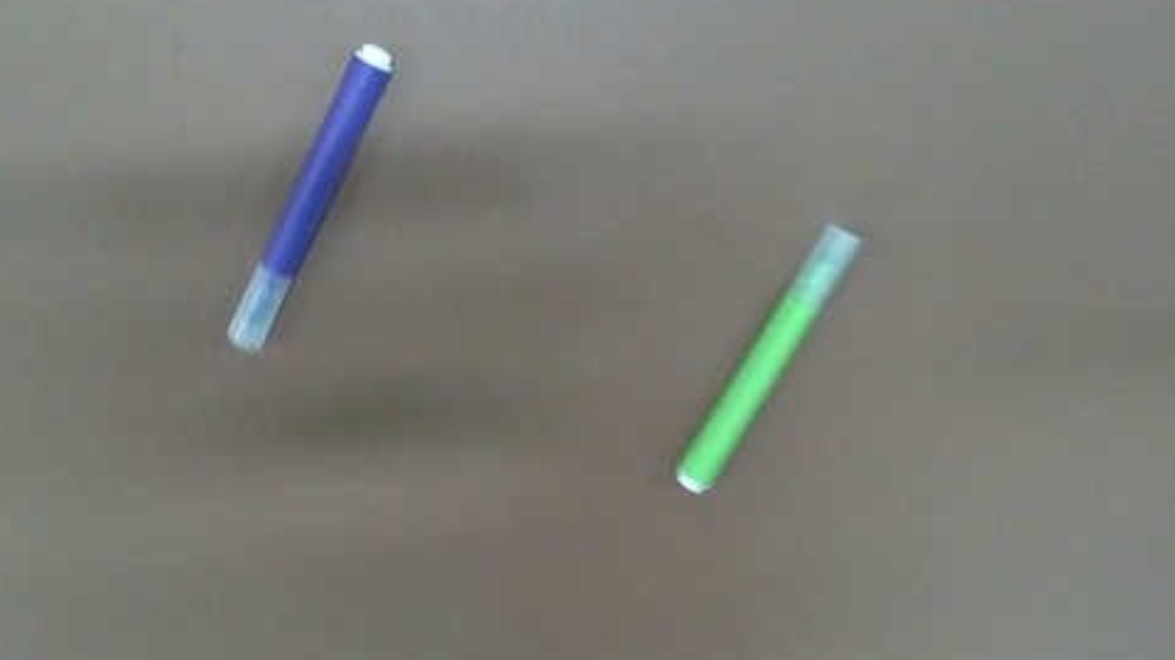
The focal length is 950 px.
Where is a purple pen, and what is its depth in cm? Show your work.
Position in the image: (369, 74)
Edges: (242, 349), (379, 48)
Size in pixels = sqrt((379 - 242)^2 + (349 - 48)^2) = 331 px
True size: about 13.6 cm
Distance = focal length * true size / size in pixels = 950 * 13.6 / 331 = 39.0 cm
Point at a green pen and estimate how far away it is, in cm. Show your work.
Position in the image: (771, 352)
Edges: (687, 486), (847, 231)
Size in pixels = sqrt((847 - 687)^2 + (486 - 231)^2) = 301 px
True size: about 13.0 cm
Distance = focal length * true size / size in pixels = 950 * 13.0 / 301 = 41.0 cm
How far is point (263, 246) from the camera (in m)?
0.388
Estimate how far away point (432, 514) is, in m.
0.438
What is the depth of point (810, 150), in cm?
38.5
